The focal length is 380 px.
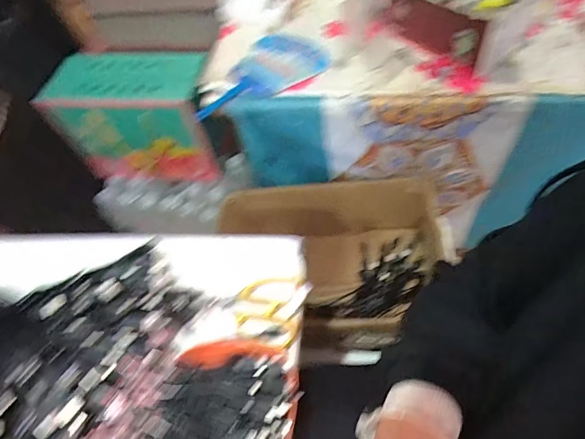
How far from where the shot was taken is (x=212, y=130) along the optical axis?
35.66 inches

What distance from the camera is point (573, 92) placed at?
56.2 centimetres

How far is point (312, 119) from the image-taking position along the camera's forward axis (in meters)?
0.631

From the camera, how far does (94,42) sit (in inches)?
33.85

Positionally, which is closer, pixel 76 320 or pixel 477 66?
pixel 76 320

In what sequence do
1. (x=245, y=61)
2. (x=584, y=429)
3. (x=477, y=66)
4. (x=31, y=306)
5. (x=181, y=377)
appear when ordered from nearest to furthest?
(x=584, y=429), (x=181, y=377), (x=31, y=306), (x=477, y=66), (x=245, y=61)

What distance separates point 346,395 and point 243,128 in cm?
47.5

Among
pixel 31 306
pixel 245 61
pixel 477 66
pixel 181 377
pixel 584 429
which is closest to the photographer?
pixel 584 429

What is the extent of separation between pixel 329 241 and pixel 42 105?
0.657 meters

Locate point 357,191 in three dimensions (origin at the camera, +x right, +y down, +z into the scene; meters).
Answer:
(0.135, -0.057, 0.770)

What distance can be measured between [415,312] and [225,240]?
0.915 ft

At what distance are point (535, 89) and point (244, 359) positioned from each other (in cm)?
57.3

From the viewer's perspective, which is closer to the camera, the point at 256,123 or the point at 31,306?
the point at 31,306

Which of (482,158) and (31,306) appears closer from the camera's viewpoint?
(31,306)

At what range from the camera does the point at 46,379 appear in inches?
14.47

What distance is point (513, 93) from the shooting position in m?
0.572

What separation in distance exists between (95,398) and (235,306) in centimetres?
16.4

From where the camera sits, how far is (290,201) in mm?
808

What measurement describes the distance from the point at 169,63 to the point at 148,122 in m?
0.133

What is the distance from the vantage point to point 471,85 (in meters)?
0.589

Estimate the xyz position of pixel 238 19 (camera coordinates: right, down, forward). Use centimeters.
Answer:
(-10.2, -38.4, 76.0)

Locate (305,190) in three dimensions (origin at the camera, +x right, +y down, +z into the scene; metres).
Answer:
(0.029, -0.058, 0.785)

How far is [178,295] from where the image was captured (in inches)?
17.99
